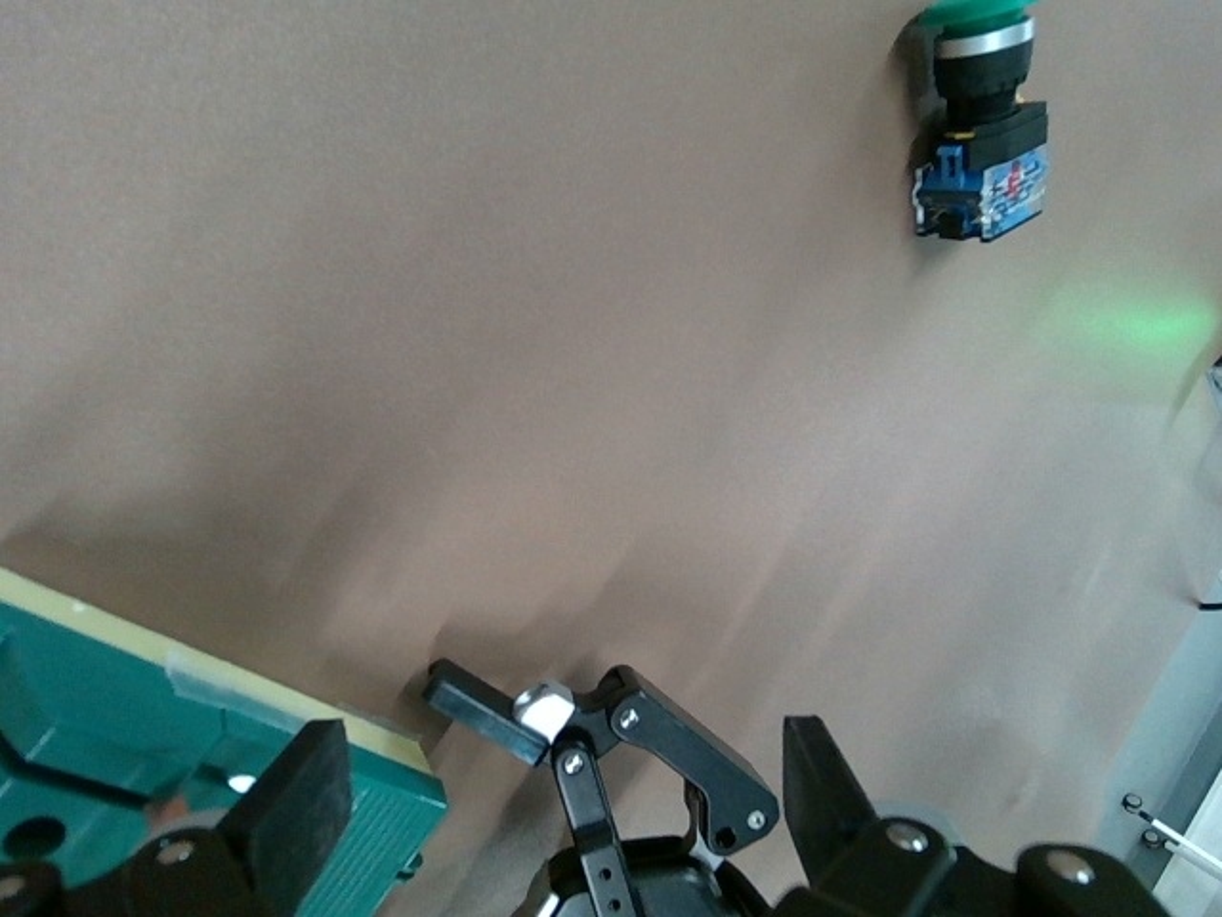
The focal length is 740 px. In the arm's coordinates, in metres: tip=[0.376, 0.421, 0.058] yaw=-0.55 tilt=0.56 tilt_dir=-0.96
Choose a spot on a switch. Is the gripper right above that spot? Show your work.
Switch: at (982, 169)
Going straight down, the gripper lands at: (466, 603)
Error right in the picture ≈ 0.181 m
Error up in the picture ≈ 0.122 m
Picture right, in the arm's axes = (cos(yaw), sin(yaw)) = (cos(-0.55), sin(-0.55)) = (0.853, -0.523)
Picture up, in the arm's axes = (-sin(yaw), cos(yaw)) = (0.523, 0.853)
Move = error right · picture right + error up · picture up = 0.181 · (0.853, -0.523) + 0.122 · (0.523, 0.853) = (0.218, 0.009) m
Goal = tip + move = (0.376, 0.421) + (0.218, 0.009) = (0.594, 0.430) m
Distance to move = √(0.218² + 0.009²) = 0.218 m
Lined up (within 0.02 m)? 0.218 ≥ 0.02, so no
